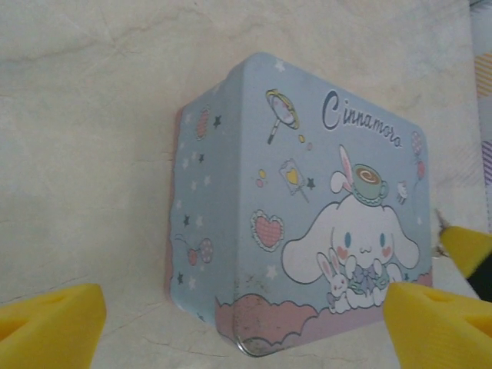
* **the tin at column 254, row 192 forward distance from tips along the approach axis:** 0.042 meters.
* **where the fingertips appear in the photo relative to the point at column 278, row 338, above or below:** Above.
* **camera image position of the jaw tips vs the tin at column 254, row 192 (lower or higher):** Lower.
